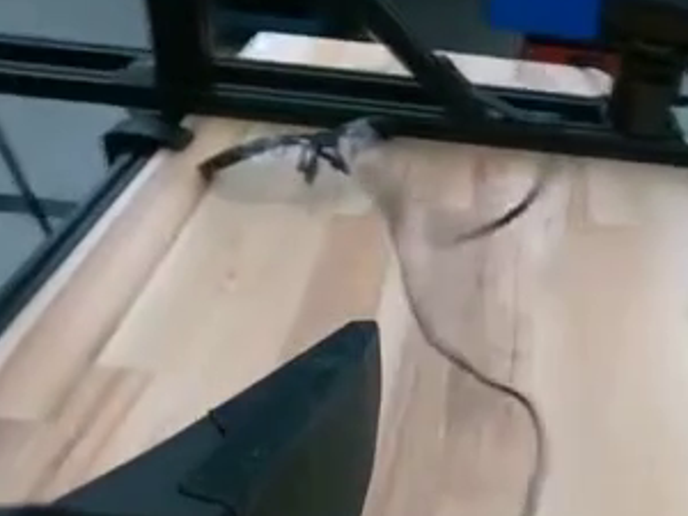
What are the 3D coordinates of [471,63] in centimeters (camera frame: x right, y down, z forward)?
(12.4, -18.9, 70.5)

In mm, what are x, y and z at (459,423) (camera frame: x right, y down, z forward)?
(57, 80, 358)

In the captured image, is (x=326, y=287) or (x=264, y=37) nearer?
(x=326, y=287)

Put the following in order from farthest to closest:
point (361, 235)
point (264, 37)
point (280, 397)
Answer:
point (264, 37), point (361, 235), point (280, 397)

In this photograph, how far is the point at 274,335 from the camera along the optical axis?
41.1cm

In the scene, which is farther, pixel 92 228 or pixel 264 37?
pixel 264 37

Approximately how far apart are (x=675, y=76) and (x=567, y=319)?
0.241 meters

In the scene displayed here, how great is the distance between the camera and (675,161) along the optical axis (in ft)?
1.803

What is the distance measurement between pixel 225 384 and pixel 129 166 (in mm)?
226

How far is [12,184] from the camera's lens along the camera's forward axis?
76.48 inches

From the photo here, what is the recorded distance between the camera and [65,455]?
355 mm

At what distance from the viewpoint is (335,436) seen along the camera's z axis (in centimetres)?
8.5

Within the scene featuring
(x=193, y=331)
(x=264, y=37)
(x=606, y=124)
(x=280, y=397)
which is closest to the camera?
(x=280, y=397)

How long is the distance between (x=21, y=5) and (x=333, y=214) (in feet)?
9.097

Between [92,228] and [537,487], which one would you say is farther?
[92,228]

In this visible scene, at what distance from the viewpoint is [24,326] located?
42.2cm

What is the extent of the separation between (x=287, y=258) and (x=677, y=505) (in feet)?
0.851

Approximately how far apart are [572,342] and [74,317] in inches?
10.47

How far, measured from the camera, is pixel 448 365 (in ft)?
1.277

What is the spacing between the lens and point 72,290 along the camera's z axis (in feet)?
1.458

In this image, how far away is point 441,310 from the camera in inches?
16.71

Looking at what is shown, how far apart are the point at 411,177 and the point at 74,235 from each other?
21.9 cm

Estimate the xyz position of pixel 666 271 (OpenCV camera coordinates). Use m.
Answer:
(0.205, 0.009, 0.446)
